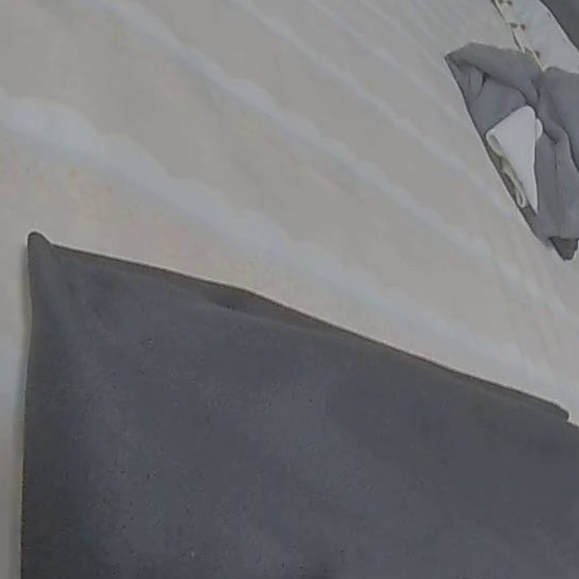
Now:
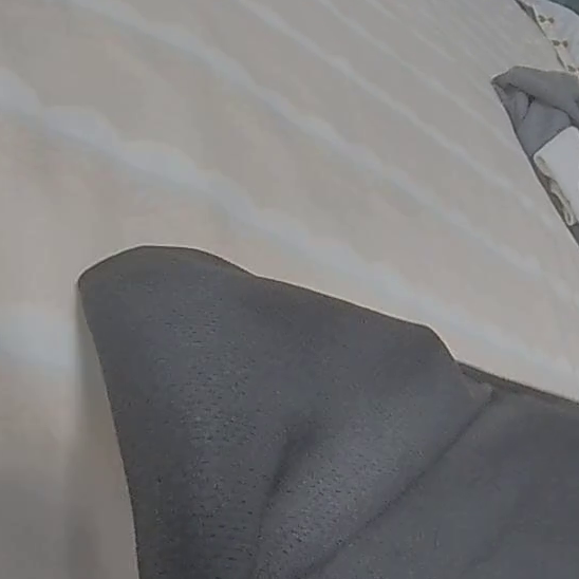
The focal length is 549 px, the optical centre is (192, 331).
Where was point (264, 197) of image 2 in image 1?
[178, 166]
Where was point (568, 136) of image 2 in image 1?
[523, 116]
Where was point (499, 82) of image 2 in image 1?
[452, 58]
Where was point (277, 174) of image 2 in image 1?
[196, 141]
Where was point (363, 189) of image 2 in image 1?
[297, 161]
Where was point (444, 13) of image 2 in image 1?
out of view
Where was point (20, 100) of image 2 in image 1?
out of view
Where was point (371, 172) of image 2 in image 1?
[307, 143]
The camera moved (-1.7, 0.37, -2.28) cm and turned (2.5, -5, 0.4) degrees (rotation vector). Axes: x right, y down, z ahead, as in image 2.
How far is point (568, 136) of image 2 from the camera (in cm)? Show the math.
Same point in image 1: (523, 116)
Lens distortion: too large to triangulate
Estimated depth ≈ 45.2 cm
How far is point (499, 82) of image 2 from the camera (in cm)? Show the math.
Same point in image 1: (452, 58)
Lens distortion: too large to triangulate
Estimated depth ≈ 51.2 cm
